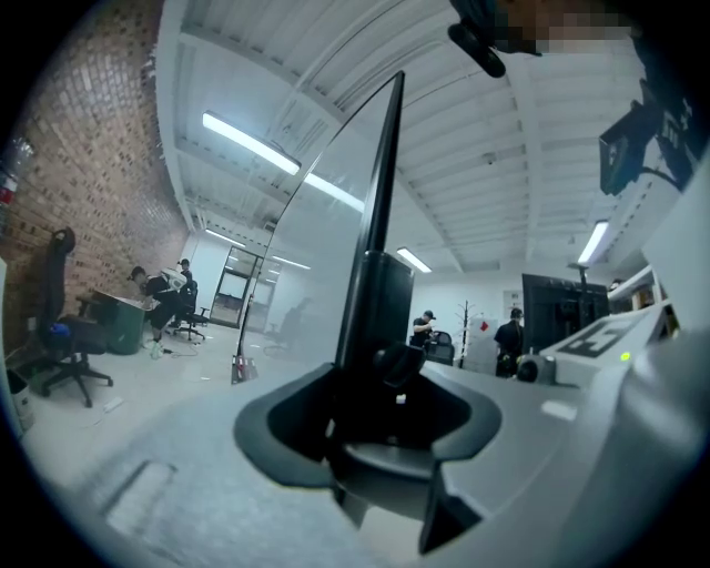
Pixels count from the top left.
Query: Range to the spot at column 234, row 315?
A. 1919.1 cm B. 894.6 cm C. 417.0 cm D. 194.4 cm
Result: C. 417.0 cm
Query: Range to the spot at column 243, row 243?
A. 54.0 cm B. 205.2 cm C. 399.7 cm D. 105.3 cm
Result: C. 399.7 cm
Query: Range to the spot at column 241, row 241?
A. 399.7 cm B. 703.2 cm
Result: A. 399.7 cm
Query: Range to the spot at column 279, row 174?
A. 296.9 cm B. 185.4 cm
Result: B. 185.4 cm
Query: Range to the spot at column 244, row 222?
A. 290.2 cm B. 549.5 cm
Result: A. 290.2 cm
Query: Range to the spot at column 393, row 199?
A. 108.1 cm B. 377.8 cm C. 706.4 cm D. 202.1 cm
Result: D. 202.1 cm
